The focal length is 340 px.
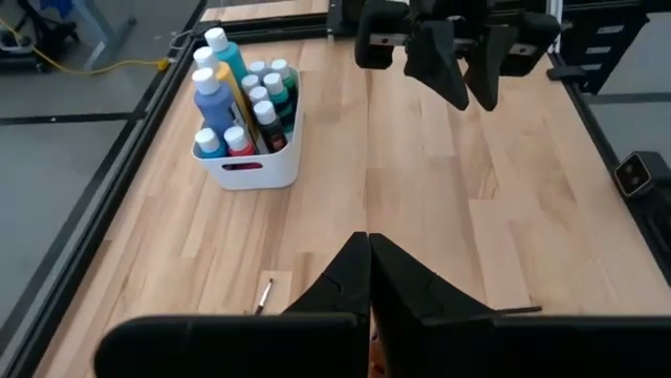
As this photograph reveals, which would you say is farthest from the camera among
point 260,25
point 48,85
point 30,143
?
point 48,85

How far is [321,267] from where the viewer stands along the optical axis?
0.44 m

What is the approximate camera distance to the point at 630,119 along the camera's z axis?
63.17 inches

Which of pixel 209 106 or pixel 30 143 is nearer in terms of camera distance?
pixel 209 106

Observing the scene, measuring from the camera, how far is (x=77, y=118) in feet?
7.03

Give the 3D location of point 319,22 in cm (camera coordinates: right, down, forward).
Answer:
(-4.3, -38.4, 76.6)

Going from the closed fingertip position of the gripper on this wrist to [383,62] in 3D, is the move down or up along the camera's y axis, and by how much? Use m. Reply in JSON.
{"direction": "up", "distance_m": 0.151}

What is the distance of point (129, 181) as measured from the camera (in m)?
0.56

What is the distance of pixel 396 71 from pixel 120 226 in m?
0.54

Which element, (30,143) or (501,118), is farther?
(30,143)

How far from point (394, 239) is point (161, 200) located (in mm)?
364

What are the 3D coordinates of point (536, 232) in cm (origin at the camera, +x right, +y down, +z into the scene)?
(25.3, 5.1, 43.1)

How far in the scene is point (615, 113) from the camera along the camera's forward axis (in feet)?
5.35

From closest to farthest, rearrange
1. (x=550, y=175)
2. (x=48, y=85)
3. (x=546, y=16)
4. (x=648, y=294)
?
(x=546, y=16) → (x=648, y=294) → (x=550, y=175) → (x=48, y=85)

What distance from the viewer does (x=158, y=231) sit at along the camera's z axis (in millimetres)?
496

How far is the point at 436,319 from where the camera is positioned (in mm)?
56

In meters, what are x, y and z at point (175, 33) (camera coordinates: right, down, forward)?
(-1.283, -1.254, 2.655)

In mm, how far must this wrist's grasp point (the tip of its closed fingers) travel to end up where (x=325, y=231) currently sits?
359

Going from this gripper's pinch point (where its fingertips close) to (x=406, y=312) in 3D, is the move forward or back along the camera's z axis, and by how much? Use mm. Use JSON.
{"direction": "back", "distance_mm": 46}

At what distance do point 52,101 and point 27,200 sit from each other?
0.89 m

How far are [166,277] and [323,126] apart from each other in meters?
0.33

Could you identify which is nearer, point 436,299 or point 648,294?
point 436,299

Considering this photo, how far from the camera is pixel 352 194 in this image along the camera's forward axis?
1.628ft

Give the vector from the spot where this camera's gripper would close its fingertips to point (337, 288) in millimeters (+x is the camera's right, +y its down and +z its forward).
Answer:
(-10, 0, -40)

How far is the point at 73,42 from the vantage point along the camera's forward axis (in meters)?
2.74

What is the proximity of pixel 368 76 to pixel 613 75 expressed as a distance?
72.93 inches

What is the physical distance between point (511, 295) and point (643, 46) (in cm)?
234.0
